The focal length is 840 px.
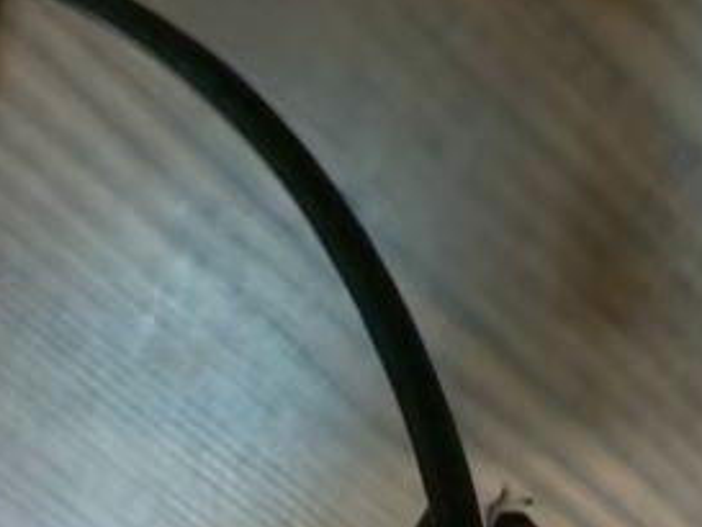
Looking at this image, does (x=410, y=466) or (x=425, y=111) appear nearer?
(x=425, y=111)

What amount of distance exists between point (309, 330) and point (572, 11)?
0.059 meters

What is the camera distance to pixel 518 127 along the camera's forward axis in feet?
0.339

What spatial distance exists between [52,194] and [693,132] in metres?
0.088

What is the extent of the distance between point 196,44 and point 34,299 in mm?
51

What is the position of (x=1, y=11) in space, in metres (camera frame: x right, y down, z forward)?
(-0.044, -0.032, 0.115)

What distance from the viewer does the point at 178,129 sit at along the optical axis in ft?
0.381

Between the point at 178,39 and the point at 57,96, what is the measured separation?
0.82 inches

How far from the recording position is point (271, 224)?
119 millimetres

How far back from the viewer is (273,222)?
0.119m

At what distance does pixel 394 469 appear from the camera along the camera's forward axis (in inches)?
5.25

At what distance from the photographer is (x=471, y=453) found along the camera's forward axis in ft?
0.421

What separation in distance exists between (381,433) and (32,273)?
0.057 metres

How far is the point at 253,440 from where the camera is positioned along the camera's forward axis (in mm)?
137

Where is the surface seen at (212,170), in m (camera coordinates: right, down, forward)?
(-0.018, -0.013, 0.117)

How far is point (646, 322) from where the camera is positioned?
0.111 meters

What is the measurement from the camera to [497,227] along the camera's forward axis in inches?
4.34

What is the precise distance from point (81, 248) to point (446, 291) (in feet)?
0.176

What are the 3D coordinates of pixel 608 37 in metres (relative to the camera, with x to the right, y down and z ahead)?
(0.031, -0.027, 0.096)

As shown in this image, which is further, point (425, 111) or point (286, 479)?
point (286, 479)

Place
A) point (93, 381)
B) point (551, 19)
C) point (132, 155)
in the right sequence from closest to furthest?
point (551, 19), point (132, 155), point (93, 381)

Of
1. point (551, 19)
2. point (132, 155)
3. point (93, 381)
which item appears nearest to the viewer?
point (551, 19)

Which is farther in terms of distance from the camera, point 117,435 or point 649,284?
point 117,435
